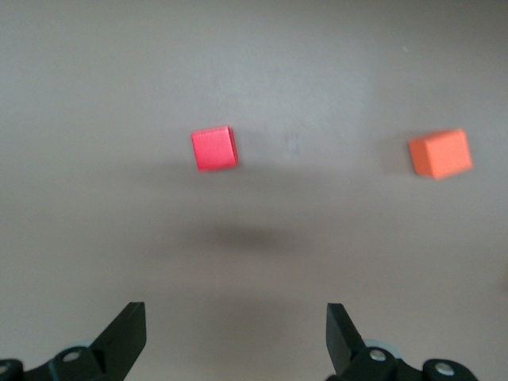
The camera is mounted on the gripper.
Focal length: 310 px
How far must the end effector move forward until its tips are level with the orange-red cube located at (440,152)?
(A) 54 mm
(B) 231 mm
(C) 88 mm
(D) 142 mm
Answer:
(B)
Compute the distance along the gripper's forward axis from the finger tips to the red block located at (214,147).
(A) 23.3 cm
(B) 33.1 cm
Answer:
(A)
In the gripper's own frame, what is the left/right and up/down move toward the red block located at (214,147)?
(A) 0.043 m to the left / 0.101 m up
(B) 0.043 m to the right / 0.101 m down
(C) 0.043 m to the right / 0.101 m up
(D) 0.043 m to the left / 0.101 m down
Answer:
(A)
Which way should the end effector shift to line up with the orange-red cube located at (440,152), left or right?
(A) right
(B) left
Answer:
(A)
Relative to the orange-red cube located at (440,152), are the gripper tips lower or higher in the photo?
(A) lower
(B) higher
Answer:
(A)
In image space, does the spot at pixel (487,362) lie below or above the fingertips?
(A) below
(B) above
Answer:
(A)
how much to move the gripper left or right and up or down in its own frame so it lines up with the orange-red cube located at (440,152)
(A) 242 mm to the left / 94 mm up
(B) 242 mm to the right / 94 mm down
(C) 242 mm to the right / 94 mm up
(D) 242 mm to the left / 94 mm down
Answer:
(C)
